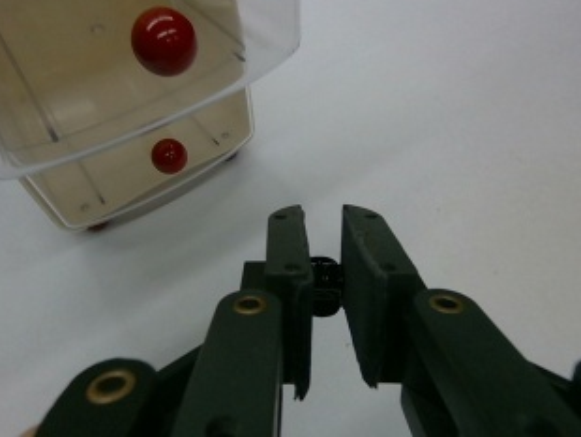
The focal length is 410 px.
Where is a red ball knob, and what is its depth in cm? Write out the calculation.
Position in the image: (163, 30)
Endpoints: (132, 42), (195, 42)
Size in pixels = 195 - 132 = 63 px
Real size ≈ 1.6 cm
Distance = focal length · real size / size in pixels = 410 · 1.6 / 63 = 10.4 cm
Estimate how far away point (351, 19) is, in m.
0.39
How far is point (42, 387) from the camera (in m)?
0.19
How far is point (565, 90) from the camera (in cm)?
31.6
